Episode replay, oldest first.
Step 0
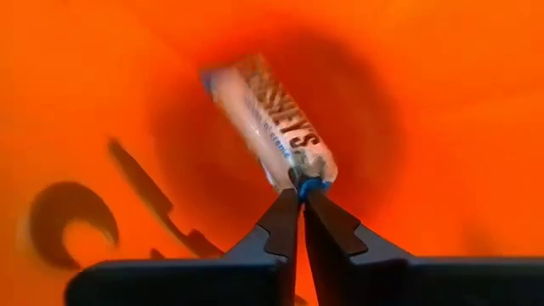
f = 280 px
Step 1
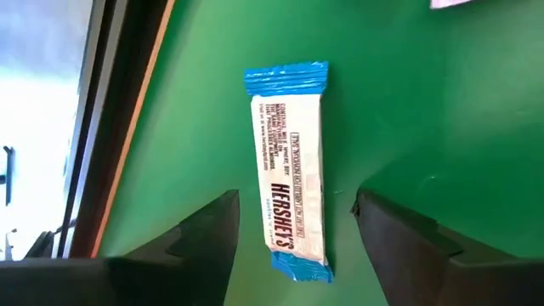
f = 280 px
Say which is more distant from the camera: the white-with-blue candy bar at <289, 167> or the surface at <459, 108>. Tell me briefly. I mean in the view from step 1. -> The white-with-blue candy bar at <289, 167> is deeper.
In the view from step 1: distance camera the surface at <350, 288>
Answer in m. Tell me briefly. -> It's 0.114 metres away.
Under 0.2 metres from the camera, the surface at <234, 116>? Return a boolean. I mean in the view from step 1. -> True
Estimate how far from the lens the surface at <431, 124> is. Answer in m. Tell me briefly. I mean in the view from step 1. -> Approximately 0.086 metres.
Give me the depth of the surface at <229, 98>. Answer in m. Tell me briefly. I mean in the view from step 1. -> Its depth is about 0.117 metres.
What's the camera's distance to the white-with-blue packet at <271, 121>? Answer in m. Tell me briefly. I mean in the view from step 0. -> Its depth is about 0.116 metres.
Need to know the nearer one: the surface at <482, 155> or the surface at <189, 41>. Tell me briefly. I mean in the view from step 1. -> the surface at <482, 155>
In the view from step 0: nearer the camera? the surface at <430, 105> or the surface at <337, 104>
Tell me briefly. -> Looks like the surface at <430, 105>.
